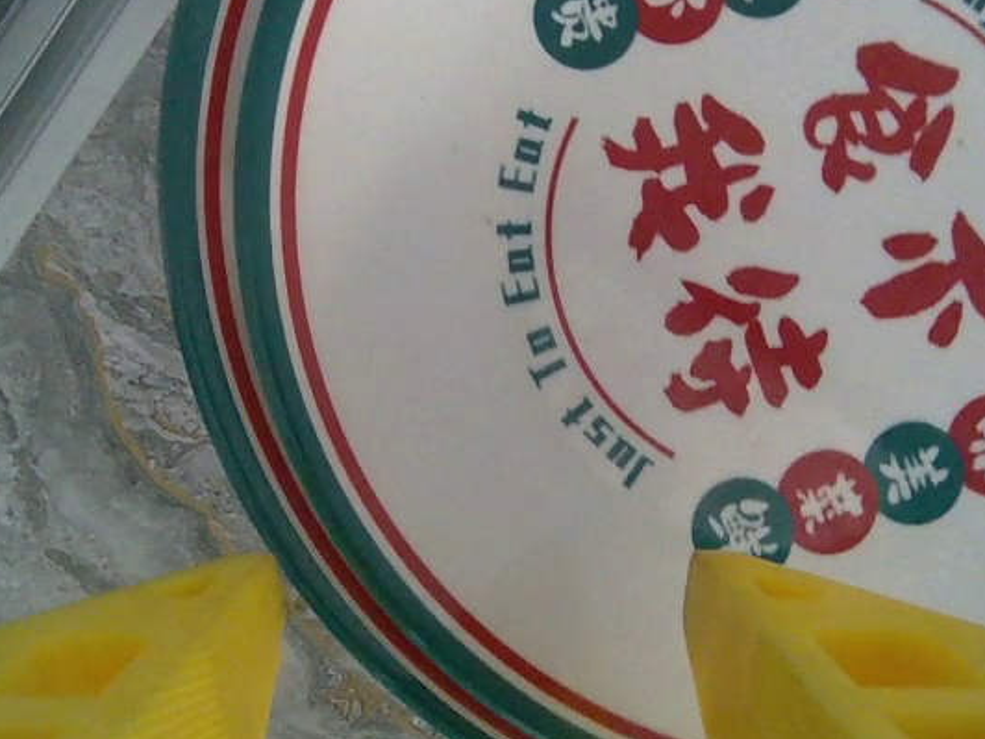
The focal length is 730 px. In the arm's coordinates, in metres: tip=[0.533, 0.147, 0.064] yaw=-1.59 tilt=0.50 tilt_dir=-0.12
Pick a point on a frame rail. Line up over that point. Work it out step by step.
Frame rail: at (2, 134)
Spot straight below the gripper: (479, 565)
Error right in the image ≈ -0.107 m
Error up in the image ≈ 0.081 m
Image right, in the arm's axes = (cos(yaw), sin(yaw)) = (cos(-1.59), sin(-1.59)) = (-0.019, -1.000)
Image up, in the arm's axes = (-sin(yaw), cos(yaw)) = (1.000, -0.019)
Move = error right × image right + error up × image up = -0.107 × (-0.019, -1.000) + 0.081 × (1.000, -0.019) = (0.083, 0.105) m
New position = tip + move = (0.533, 0.147) + (0.083, 0.105) = (0.616, 0.252) m
Distance to move = √(0.083² + 0.105²) = 0.134 m
Lined up before the move (within 0.02 m)? 0.134 ≥ 0.02, so no
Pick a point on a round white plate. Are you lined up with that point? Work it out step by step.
Round white plate: at (484, 245)
Spot straight below the gripper: (479, 565)
Error right in the image ≈ 0.001 m
Error up in the image ≈ 0.047 m
Image right, in the arm's axes = (cos(yaw), sin(yaw)) = (cos(-1.59), sin(-1.59)) = (-0.019, -1.000)
Image up, in the arm's axes = (-sin(yaw), cos(yaw)) = (1.000, -0.019)
Move = error right × image right + error up × image up = 0.001 × (-0.019, -1.000) + 0.047 × (1.000, -0.019) = (0.047, -0.002) m
New position = tip + move = (0.533, 0.147) + (0.047, -0.002) = (0.580, 0.145) m
Distance to move = √(0.047² + (-0.002)²) = 0.047 m
Lined up (within 0.02 m)? 0.047 ≥ 0.02, so no
